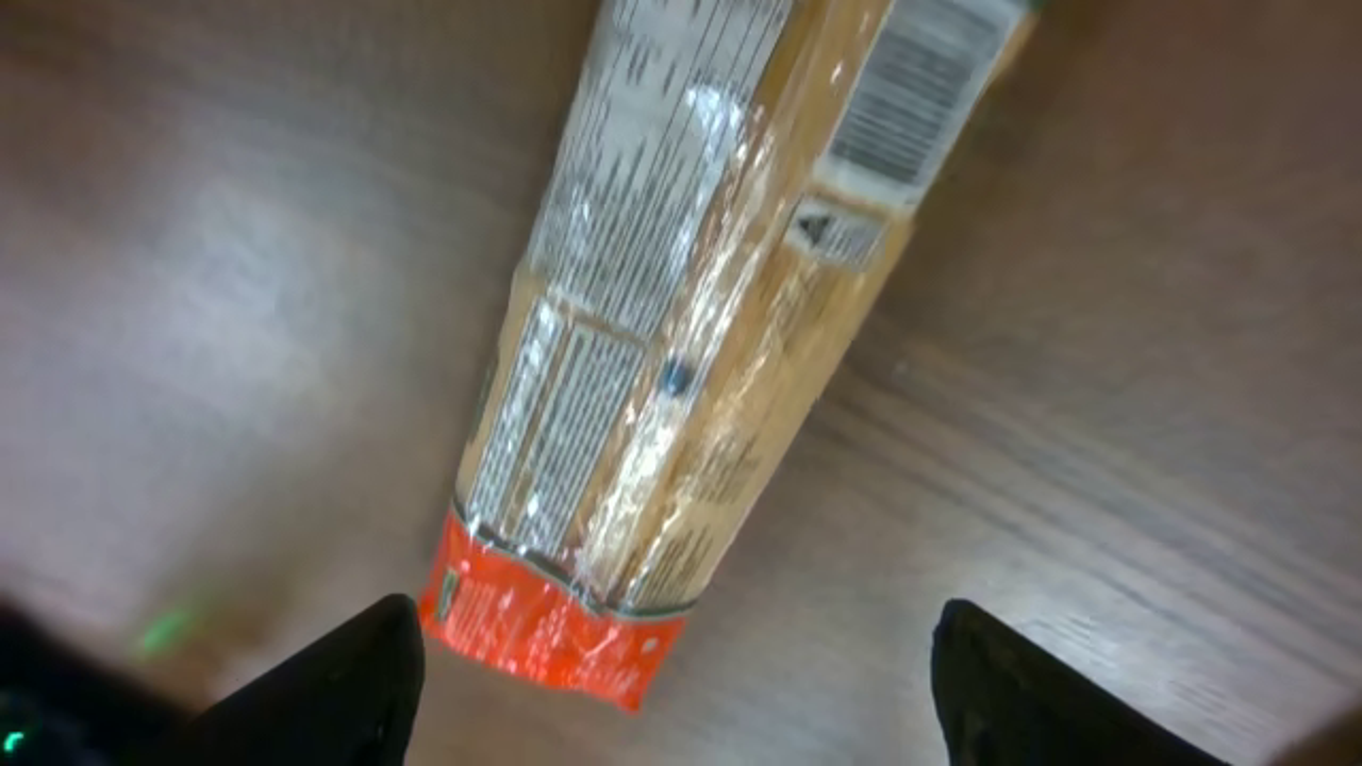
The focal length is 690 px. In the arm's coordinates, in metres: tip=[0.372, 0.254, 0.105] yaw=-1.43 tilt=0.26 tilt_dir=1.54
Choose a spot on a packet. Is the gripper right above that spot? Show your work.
Packet: at (682, 362)
Where the gripper would land: (767, 393)
Offset right in the picture ~ -0.020 m
Offset up in the picture ~ 0.007 m
Picture right, in the arm's axes = (cos(yaw), sin(yaw)) = (cos(-1.43), sin(-1.43)) = (0.140, -0.990)
Picture up, in the arm's axes = (-sin(yaw), cos(yaw)) = (0.990, 0.140)
Move = offset right * picture right + offset up * picture up = -0.020 * (0.140, -0.990) + 0.007 * (0.990, 0.140) = (0.004, 0.021) m
Goal = tip + move = (0.372, 0.254) + (0.004, 0.021) = (0.376, 0.275) m
Distance to move = sqrt(0.004**2 + 0.021**2) = 0.021 m
Lined up (within 0.02 m)? 0.021 >= 0.02, so no
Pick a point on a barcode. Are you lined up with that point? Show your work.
Barcode: at (920, 88)
Where the gripper would land: (767, 393)
Offset right in the picture ~ 0.028 m
Offset up in the picture ~ 0.071 m
Picture right, in the arm's axes = (cos(yaw), sin(yaw)) = (cos(-1.43), sin(-1.43)) = (0.140, -0.990)
Picture up, in the arm's axes = (-sin(yaw), cos(yaw)) = (0.990, 0.140)
Move = offset right * picture right + offset up * picture up = 0.028 * (0.140, -0.990) + 0.071 * (0.990, 0.140) = (0.074, -0.018) m
Goal = tip + move = (0.372, 0.254) + (0.074, -0.018) = (0.446, 0.236) m
Distance to move = sqrt(0.074**2 + (-0.018)**2) = 0.076 m
Lined up (within 0.02 m)? 0.076 >= 0.02, so no
